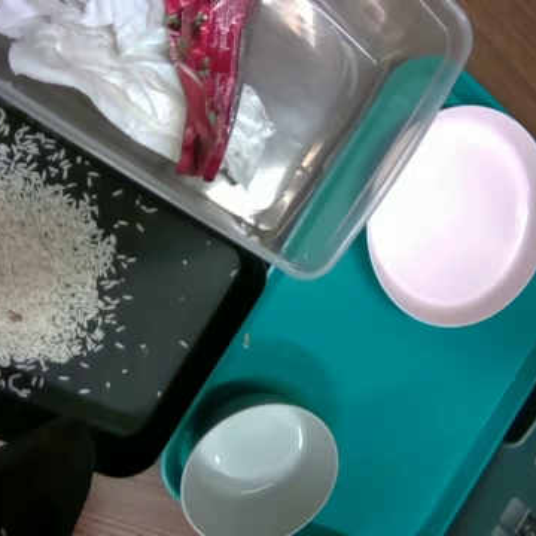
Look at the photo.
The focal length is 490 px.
Operator: Does the red wrapper lie closer than 100 mm to the tips of the claw? Answer yes or no.
Robot: no
Operator: Does the bowl at (259, 475) lie closer than 700 mm to the tips of the claw? Answer yes or no.
Robot: yes
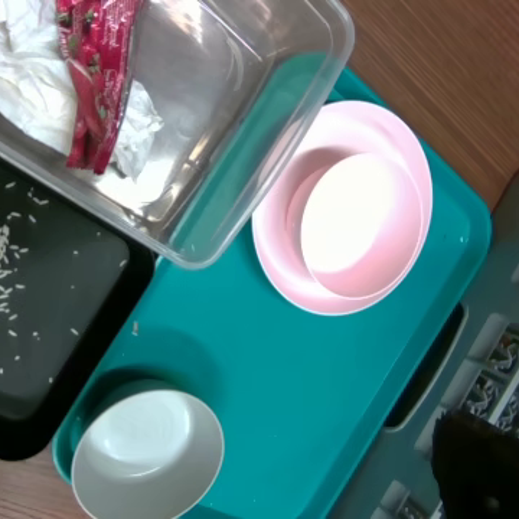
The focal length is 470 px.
Operator: Does the red wrapper lie closer than 400 mm to the tips of the claw? Answer yes or no.
Robot: yes
